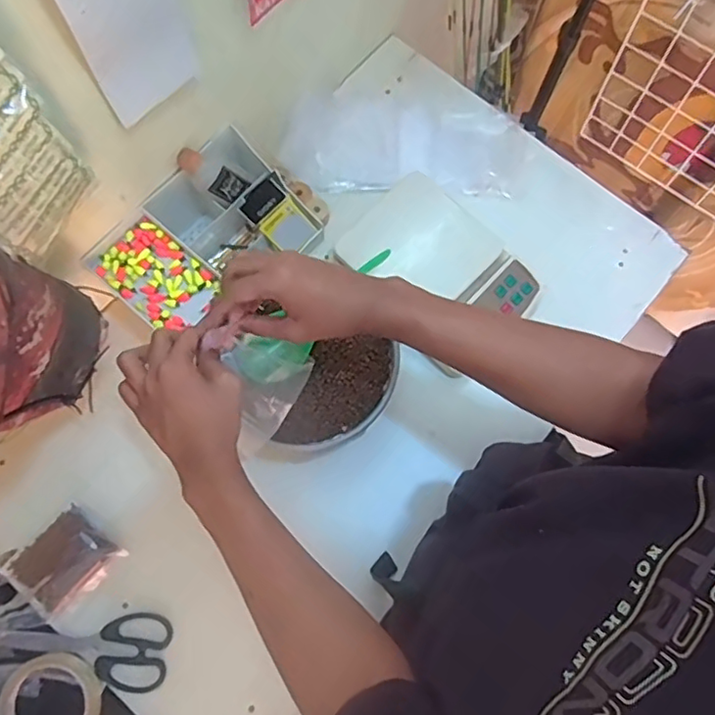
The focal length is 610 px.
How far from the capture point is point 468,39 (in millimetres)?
818

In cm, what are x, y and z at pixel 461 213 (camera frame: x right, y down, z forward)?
(12.4, -17.2, 72.4)

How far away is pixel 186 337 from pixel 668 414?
1.163ft

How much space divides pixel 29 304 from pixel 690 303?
125.8cm

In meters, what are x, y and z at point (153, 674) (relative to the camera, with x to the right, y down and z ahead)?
(-0.209, 0.324, 0.622)

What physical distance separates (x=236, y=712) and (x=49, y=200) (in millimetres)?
522

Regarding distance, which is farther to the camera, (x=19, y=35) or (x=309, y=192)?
(x=309, y=192)

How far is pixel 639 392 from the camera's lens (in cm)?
41.9

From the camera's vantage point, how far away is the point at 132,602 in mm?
641

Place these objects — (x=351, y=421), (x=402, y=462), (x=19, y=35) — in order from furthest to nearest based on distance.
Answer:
(x=402, y=462), (x=351, y=421), (x=19, y=35)

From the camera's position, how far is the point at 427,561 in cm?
51.4

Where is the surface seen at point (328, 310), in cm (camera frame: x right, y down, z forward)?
(-2.2, -3.6, 46.6)

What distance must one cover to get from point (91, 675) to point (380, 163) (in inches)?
26.08

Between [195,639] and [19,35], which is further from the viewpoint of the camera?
[195,639]

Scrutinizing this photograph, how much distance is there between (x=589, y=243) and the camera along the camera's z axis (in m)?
0.764

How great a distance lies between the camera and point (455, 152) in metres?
0.779

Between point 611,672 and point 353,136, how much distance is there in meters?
0.680

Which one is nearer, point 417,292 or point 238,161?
point 417,292

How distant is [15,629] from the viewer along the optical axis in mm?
630

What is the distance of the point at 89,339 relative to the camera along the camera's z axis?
0.594m

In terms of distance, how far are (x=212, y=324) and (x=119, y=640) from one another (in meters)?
0.363

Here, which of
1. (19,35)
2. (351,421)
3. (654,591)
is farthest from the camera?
(351,421)

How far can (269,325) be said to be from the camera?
49.1 cm
